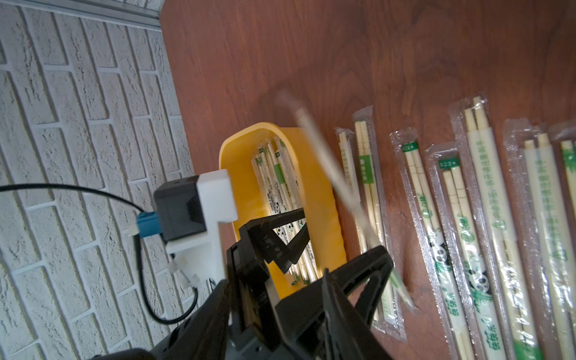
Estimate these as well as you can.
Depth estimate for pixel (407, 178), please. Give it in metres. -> The camera is 0.176 m from pixel (407, 178).
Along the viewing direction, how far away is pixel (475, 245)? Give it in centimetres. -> Somewhere near 15.2 cm.
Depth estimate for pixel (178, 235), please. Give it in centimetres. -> Depth: 13.0 cm.
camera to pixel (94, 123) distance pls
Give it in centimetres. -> 51.1 cm, roughly.
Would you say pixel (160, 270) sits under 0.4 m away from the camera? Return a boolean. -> False
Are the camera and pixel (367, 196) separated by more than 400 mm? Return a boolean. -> False
